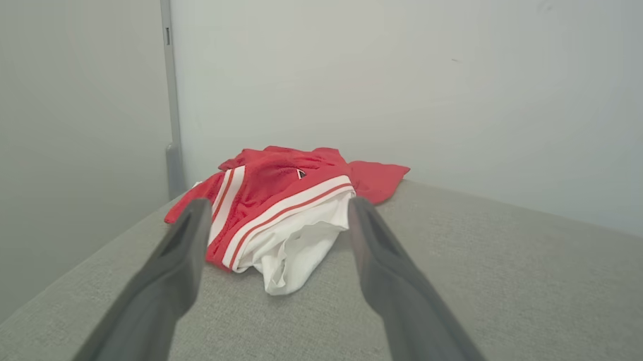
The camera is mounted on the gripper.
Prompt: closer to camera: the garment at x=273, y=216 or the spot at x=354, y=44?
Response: The garment at x=273, y=216

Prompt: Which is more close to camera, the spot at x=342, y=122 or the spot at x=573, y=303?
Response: The spot at x=573, y=303

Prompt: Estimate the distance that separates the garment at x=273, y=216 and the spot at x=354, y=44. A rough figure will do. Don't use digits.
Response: Forty-five centimetres

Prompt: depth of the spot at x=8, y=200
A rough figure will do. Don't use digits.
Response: Fifty-two centimetres

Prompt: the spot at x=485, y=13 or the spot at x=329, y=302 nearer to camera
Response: The spot at x=329, y=302

